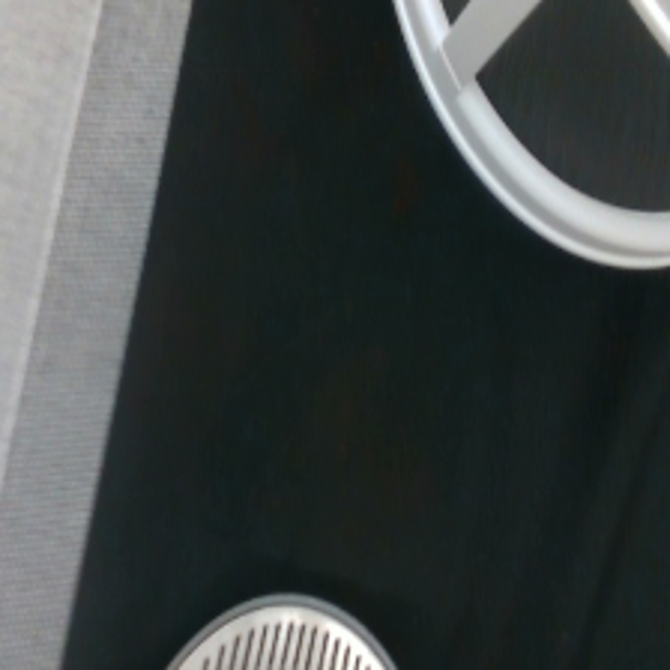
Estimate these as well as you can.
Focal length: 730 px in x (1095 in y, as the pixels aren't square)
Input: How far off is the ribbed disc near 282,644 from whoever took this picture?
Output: 34.3 centimetres
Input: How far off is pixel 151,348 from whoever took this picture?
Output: 36.2 centimetres
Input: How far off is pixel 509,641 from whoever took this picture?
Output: 39.4 centimetres
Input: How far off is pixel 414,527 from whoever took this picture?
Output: 38.6 centimetres
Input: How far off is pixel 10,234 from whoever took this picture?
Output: 35.2 centimetres
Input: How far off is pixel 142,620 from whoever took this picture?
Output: 35.2 centimetres
